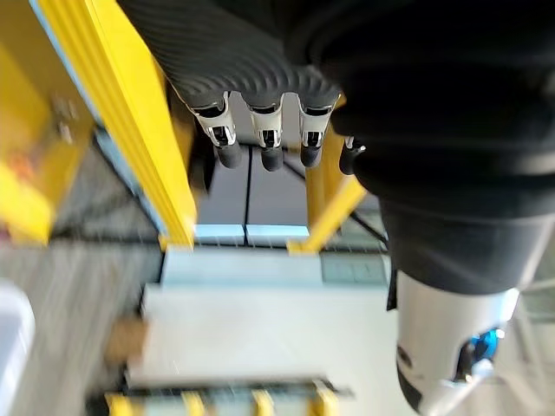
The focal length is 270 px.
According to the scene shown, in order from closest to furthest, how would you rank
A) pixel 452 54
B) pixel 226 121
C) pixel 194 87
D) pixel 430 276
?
pixel 452 54
pixel 430 276
pixel 194 87
pixel 226 121

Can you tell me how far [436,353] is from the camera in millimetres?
77

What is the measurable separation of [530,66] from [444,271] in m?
0.04

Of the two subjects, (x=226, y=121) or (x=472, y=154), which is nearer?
(x=472, y=154)

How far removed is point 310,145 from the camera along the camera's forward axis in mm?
168

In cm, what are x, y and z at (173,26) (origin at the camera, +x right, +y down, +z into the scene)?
(-2.7, -4.8, 6.6)

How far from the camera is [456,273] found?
0.203 ft

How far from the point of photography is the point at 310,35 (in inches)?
2.16

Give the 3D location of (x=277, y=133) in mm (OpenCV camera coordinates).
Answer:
(-3, -56, 167)

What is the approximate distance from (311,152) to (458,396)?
14.1cm

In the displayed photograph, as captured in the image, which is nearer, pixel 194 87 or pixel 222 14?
pixel 222 14

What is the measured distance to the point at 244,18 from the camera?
0.06 meters

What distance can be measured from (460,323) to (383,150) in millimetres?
48

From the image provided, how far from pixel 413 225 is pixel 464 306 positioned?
2.4 cm

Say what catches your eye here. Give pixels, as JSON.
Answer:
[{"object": "yellow frame post", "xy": [130, 112]}]

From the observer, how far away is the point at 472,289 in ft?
0.20

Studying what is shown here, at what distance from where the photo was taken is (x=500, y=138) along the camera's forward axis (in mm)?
46

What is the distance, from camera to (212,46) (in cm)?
7.0
